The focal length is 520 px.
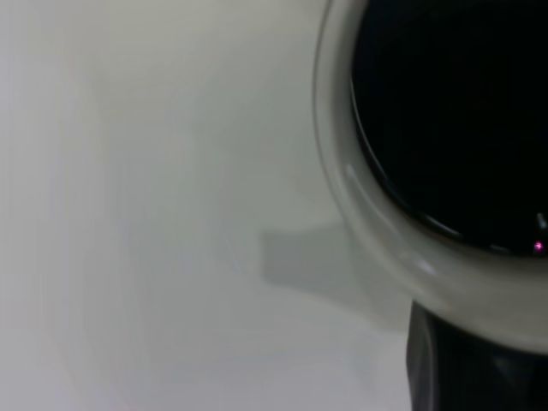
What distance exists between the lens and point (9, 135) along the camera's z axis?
473 millimetres

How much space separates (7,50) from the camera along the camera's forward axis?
1.476 feet
